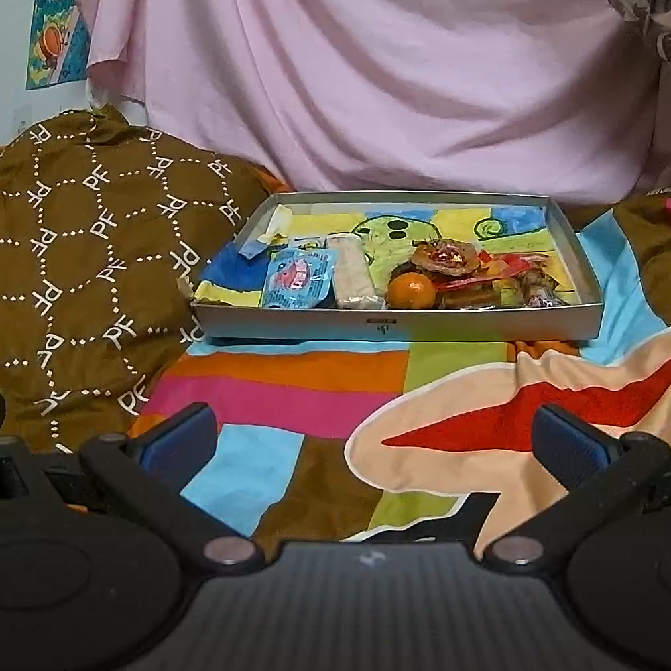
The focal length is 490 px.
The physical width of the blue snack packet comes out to 2.3 inches.
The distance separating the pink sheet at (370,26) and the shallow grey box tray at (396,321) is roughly 17.7 inches.
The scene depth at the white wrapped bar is 17.2 inches.
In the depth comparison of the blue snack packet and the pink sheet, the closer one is the blue snack packet.
